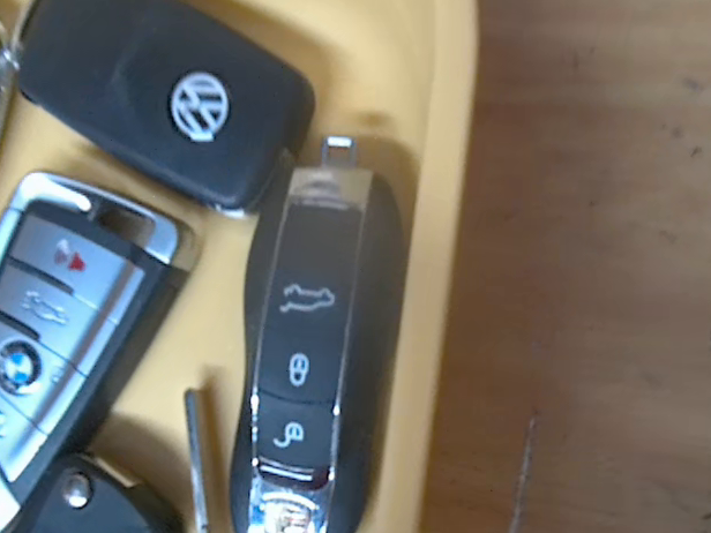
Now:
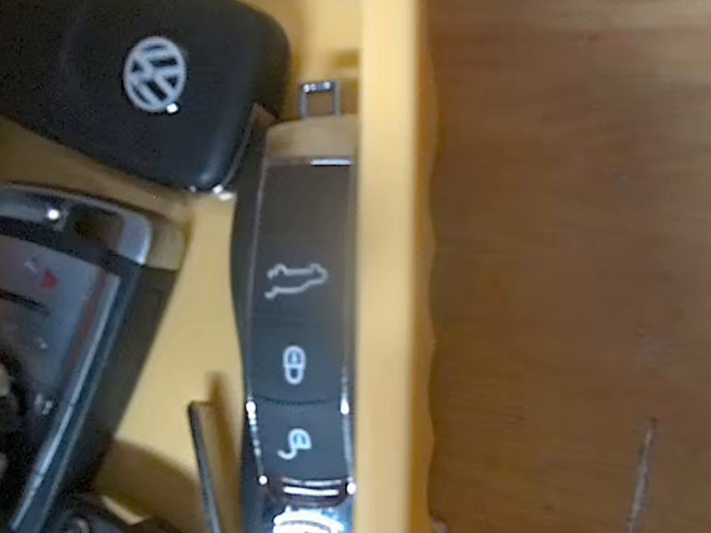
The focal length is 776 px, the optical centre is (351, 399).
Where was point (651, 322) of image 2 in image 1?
[533, 333]
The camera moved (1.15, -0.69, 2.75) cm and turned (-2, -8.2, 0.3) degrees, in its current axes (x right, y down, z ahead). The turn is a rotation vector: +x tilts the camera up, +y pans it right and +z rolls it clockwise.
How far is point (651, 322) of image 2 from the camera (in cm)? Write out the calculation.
In image 1: (533, 333)
Lens distortion: small
Without the rotation = (533, 333) rotated by (2, 8.2, -0.3) degrees = (656, 301)
Disparity in y = 301 − 322 = -21 px
Pixels from centre = 301 − 399 = -98 px
Depth = (focal length × move down − pixels from centre × move ahead) / disparity = (776 × (-0.69) − (-98) × 2.75) / (-21) = (-535.44 − (-269.5)) / (-21) = -265.94 / (-21) = 12.7 cm
